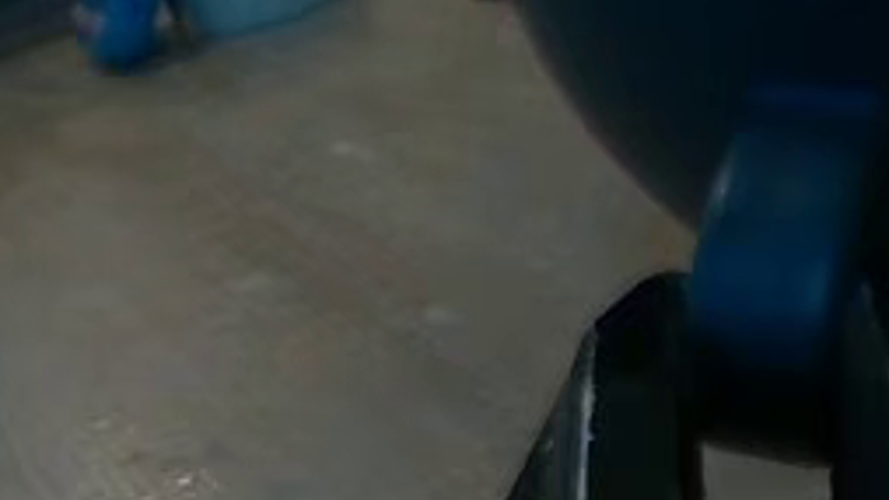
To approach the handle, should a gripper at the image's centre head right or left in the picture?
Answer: right
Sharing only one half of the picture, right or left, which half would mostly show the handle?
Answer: right
